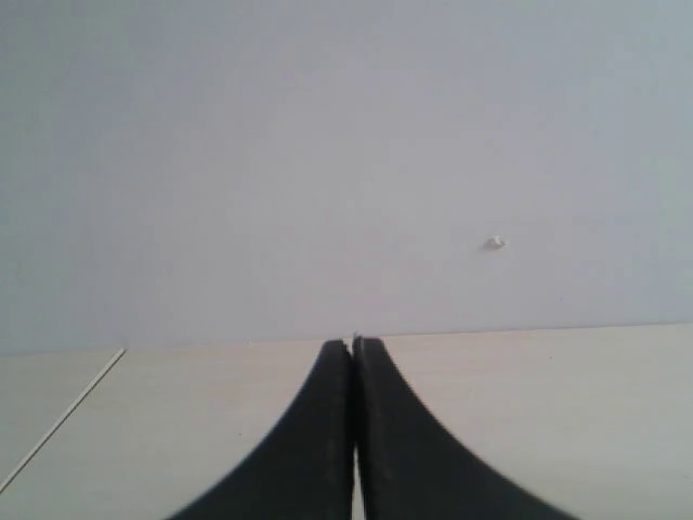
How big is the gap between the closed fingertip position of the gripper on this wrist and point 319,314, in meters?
0.614

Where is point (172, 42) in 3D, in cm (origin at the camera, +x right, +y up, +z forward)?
(-19.4, 21.9, 60.8)

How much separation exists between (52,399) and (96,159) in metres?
0.295

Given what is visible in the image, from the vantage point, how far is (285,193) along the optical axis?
2.192ft

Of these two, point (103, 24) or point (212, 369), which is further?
point (212, 369)

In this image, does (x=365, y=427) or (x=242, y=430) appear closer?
(x=365, y=427)

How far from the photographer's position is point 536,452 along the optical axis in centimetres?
49.3

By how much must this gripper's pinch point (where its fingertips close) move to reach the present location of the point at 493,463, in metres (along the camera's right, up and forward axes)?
(0.132, -0.172, 0.364)

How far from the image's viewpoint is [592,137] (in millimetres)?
628

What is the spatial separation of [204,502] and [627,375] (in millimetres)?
644

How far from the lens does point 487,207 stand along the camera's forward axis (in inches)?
26.14

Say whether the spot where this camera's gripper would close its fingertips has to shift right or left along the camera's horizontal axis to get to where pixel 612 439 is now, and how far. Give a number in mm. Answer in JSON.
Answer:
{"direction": "right", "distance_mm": 248}

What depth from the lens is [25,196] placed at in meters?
0.683

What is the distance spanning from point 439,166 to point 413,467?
0.599 meters

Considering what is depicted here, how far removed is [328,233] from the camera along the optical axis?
685 millimetres

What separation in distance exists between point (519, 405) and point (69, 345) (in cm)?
60.8

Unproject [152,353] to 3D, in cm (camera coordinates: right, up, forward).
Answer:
(-26.7, -16.3, 74.5)

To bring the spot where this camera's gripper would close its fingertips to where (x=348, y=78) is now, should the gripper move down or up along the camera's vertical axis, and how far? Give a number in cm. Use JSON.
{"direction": "up", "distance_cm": 21.3}

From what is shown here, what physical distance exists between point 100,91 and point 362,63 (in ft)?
1.013

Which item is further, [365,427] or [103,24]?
[103,24]

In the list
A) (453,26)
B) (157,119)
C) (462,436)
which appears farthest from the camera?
(157,119)

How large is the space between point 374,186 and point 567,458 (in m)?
0.355

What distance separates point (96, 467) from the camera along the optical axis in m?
0.522

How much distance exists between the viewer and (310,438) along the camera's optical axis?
7.8 cm

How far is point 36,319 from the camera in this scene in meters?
0.750

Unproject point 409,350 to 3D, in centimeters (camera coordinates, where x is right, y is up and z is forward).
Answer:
(8.5, -14.9, 69.6)

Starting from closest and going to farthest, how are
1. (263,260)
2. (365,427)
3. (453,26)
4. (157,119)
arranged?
(365,427) < (453,26) < (157,119) < (263,260)
